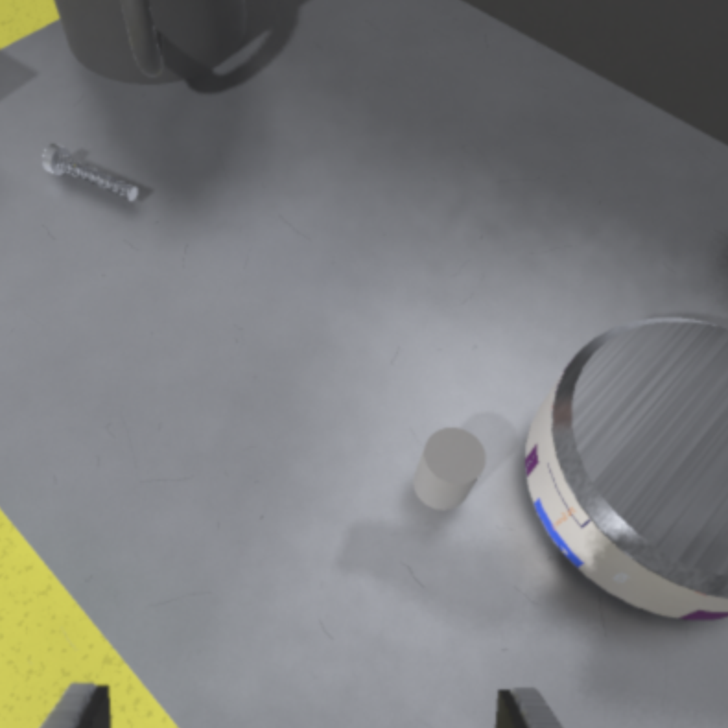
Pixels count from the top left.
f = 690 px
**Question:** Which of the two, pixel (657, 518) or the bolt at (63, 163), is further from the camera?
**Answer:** The bolt at (63, 163)

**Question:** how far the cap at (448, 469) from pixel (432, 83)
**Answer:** Roughly 0.199 meters

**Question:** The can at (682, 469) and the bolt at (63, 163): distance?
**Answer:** Roughly 0.244 meters

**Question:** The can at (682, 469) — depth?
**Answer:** Roughly 0.190 meters

